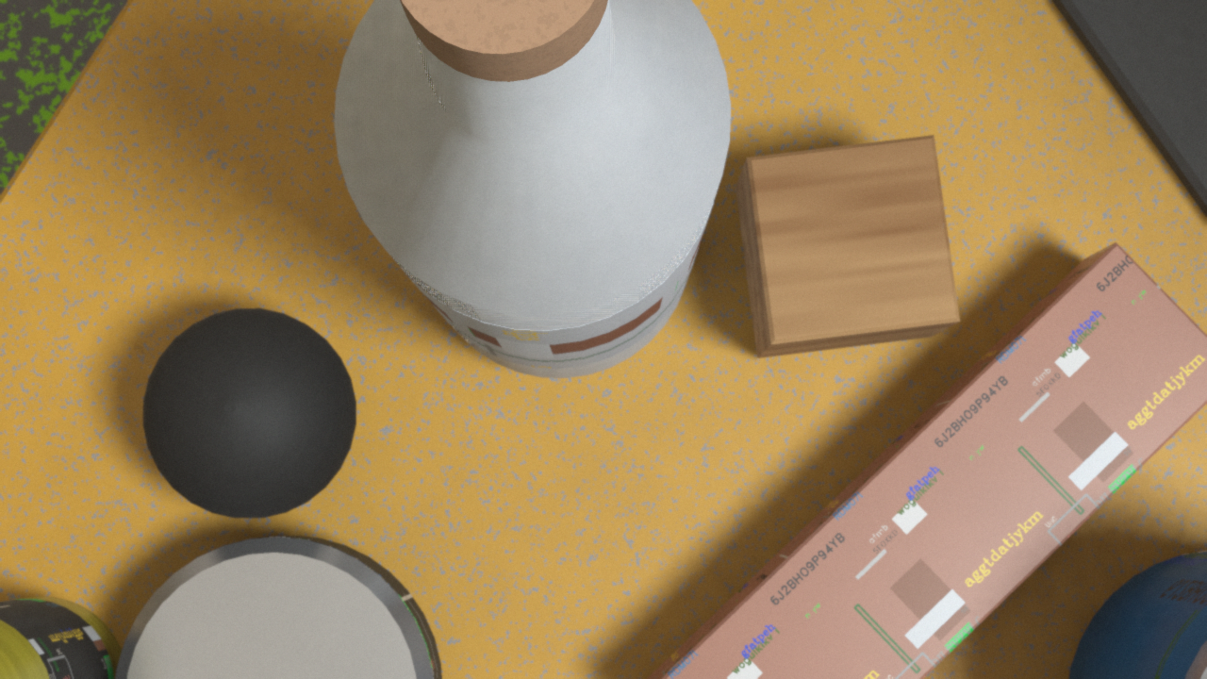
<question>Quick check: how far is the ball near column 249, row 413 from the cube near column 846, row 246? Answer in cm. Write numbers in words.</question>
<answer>Sixteen centimetres</answer>
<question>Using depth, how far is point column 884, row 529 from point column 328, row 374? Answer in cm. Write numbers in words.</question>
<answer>Fifteen centimetres</answer>
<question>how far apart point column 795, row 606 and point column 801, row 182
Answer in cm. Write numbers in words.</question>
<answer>Eleven centimetres</answer>
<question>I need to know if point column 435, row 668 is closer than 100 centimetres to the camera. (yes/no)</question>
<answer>Yes</answer>
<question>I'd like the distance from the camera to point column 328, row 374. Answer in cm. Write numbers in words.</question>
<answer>Fifty-two centimetres</answer>
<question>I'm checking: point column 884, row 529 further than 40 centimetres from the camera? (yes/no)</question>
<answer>Yes</answer>
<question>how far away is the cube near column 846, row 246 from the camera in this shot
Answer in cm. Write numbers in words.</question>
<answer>Fifty-one centimetres</answer>
